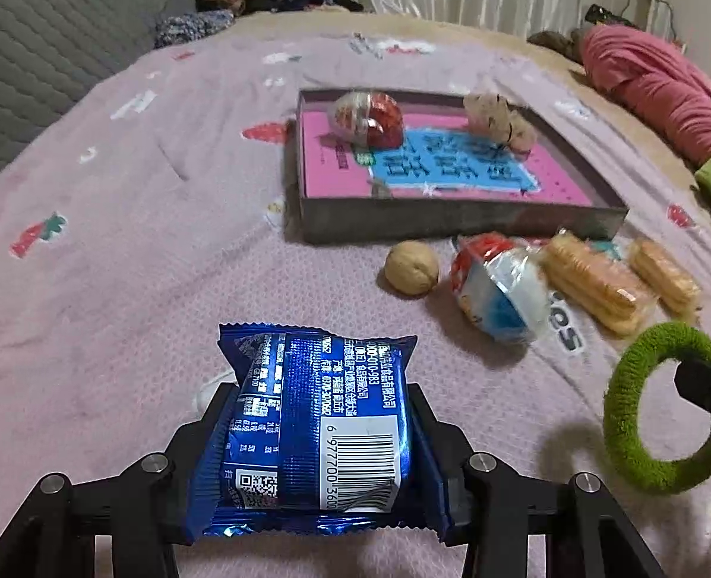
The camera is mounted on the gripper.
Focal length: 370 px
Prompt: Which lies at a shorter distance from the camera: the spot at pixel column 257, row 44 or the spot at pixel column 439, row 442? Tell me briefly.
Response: The spot at pixel column 439, row 442 is closest.

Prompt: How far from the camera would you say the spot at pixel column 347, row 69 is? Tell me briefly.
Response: Depth: 508mm.

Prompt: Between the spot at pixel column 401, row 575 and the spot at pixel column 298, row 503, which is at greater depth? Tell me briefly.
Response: I'd go with the spot at pixel column 401, row 575.

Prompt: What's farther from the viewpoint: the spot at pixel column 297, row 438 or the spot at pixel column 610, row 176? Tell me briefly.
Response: My answer is the spot at pixel column 610, row 176.

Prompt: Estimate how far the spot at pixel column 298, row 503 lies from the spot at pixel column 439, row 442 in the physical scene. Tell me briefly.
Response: roughly 41mm

